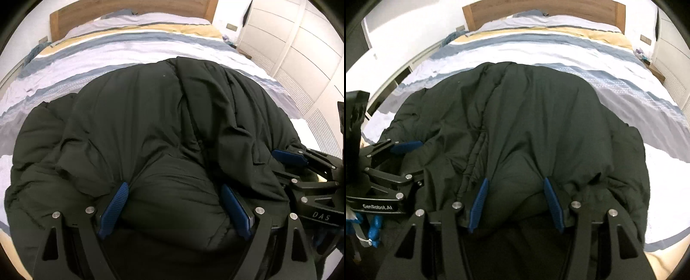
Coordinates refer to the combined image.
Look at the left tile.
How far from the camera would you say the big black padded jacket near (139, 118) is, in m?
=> Measured from the camera, the big black padded jacket near (139, 118) is 0.115 metres away.
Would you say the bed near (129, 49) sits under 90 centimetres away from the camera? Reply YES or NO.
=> YES
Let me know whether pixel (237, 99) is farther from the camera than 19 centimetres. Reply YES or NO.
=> NO
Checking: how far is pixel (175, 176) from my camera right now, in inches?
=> Seen from the camera, pixel (175, 176) lies at a depth of 4.3 inches.
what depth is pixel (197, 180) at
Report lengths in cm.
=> From the viewpoint of this photo, pixel (197, 180) is 11.0 centimetres away.
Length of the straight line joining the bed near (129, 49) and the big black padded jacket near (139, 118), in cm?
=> The segment joining the bed near (129, 49) and the big black padded jacket near (139, 118) has a length of 48.7 centimetres.
